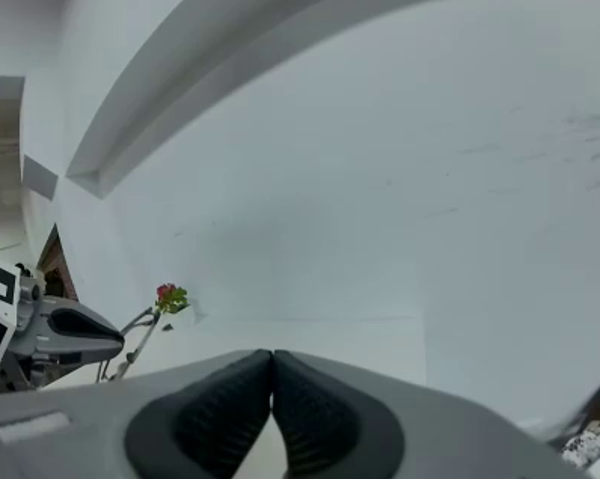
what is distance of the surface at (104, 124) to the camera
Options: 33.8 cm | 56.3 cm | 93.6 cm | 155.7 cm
56.3 cm
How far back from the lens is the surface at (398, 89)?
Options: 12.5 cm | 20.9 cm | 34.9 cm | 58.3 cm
34.9 cm
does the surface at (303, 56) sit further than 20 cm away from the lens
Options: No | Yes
Yes
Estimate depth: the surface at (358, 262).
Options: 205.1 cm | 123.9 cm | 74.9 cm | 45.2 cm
45.2 cm
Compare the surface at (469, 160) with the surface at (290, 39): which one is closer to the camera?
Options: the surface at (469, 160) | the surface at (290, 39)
the surface at (469, 160)
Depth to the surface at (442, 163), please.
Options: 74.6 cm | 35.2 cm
35.2 cm
